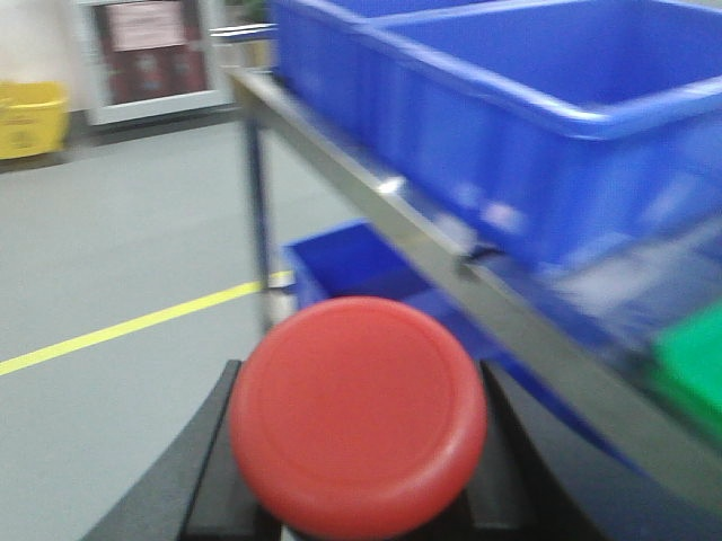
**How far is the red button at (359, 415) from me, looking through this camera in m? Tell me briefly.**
Looks like 0.09 m.

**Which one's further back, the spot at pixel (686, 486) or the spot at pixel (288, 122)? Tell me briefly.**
The spot at pixel (288, 122), I'd say.

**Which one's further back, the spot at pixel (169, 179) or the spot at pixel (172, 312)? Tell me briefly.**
The spot at pixel (169, 179), by depth.

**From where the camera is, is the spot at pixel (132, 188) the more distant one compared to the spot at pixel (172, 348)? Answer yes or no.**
Yes

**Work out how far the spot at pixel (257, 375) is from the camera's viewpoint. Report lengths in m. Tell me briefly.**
The depth is 0.09 m.

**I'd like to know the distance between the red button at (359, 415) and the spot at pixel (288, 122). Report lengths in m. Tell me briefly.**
Roughly 0.80 m in a straight line.

